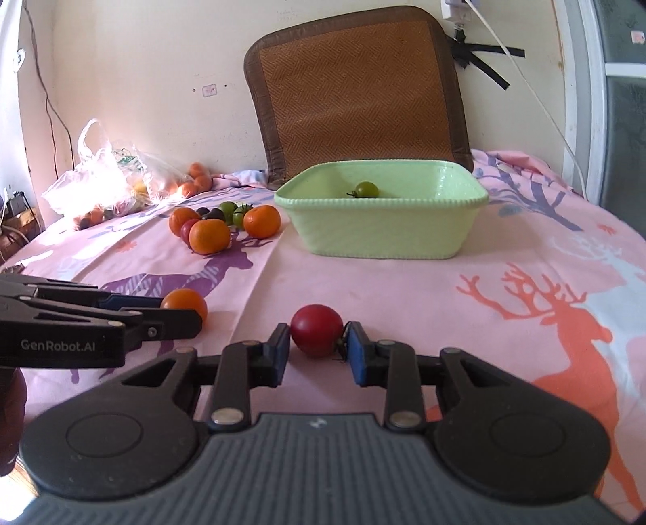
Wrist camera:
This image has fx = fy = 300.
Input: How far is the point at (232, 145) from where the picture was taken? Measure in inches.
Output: Somewhere near 22.4 inches.
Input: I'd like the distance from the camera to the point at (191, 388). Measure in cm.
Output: Approximately 7.6 centimetres.
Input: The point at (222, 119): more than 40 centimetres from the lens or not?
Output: Yes
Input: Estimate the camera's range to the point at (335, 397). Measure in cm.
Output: 13.0 centimetres or so.
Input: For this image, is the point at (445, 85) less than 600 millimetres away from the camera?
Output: Yes
